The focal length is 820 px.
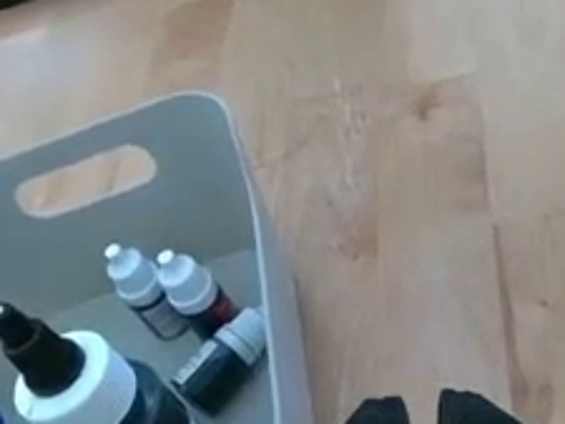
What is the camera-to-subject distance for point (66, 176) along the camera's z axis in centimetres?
45.3

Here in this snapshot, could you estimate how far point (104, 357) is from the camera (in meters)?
0.206

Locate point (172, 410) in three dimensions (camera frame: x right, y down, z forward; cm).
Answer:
(-3.0, 5.4, 21.9)

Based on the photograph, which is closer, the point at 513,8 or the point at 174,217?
the point at 174,217

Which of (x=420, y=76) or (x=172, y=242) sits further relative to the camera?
(x=420, y=76)

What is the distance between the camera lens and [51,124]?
49.6cm

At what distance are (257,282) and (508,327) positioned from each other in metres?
0.102

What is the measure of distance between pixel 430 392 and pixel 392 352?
2.3cm

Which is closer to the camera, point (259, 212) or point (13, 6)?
point (259, 212)

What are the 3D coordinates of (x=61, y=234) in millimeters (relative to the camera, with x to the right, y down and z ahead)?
(-89, 10, 338)

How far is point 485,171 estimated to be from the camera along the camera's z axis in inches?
13.40

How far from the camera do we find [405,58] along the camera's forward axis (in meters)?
0.415

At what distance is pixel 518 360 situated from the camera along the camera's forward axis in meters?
0.274

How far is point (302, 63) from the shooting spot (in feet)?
1.456

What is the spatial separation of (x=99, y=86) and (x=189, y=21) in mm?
70

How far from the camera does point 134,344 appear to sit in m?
0.335

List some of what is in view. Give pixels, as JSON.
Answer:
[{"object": "grey rectangular tray", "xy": [131, 164]}]

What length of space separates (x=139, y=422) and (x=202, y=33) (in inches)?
13.29
